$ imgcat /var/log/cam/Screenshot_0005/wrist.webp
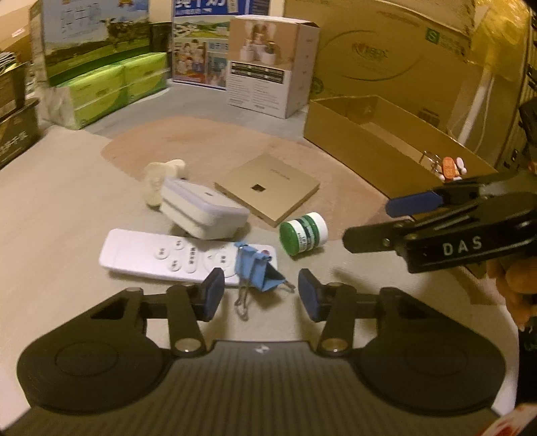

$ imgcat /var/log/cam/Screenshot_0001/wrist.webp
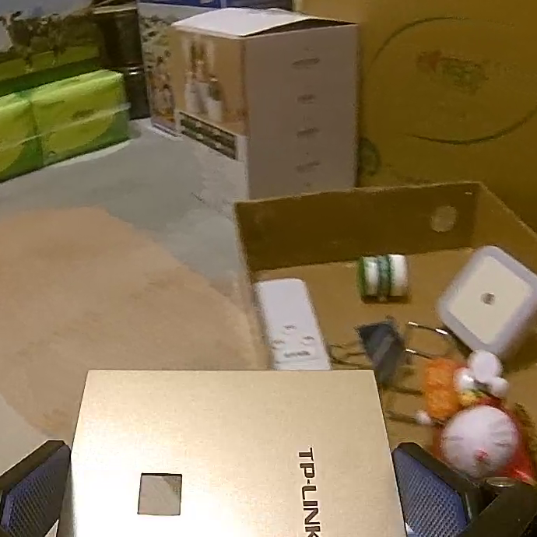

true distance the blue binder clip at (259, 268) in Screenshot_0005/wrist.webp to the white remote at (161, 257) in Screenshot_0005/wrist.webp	82 millimeters
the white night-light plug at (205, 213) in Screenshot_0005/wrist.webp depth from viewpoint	174 millimeters
